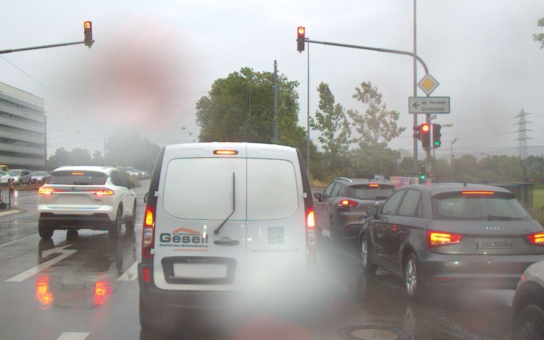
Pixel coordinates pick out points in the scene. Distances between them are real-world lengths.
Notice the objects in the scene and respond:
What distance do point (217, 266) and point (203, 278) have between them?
0.63ft

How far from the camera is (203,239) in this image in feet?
18.7

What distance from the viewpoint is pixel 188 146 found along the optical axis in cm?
583

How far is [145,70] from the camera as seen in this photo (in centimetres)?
580

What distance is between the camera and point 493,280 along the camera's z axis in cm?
733

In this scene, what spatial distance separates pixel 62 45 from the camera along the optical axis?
22.5 m

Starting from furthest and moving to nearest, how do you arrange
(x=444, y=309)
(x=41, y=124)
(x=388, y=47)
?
(x=388, y=47) > (x=41, y=124) > (x=444, y=309)

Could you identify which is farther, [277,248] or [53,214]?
[53,214]

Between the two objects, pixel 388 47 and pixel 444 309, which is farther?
pixel 388 47

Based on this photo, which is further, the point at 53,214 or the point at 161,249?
the point at 53,214

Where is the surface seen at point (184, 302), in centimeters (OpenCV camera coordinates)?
(-79, 113, 562)

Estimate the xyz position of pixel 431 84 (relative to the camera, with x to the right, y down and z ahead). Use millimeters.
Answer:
(5860, -3006, 23513)

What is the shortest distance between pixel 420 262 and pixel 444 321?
0.69 meters

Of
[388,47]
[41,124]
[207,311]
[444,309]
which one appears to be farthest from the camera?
[388,47]

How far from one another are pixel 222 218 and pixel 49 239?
31.6 ft

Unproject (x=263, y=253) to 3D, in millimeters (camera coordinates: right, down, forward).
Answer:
(-82, 733, 5779)

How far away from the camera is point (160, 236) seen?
574cm

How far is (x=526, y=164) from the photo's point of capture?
2267cm

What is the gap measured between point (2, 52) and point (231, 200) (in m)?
19.6

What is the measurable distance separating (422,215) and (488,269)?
3.07 feet

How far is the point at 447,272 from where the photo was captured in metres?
7.32

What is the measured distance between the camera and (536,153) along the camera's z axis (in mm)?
22580

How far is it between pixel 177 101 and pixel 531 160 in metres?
19.5
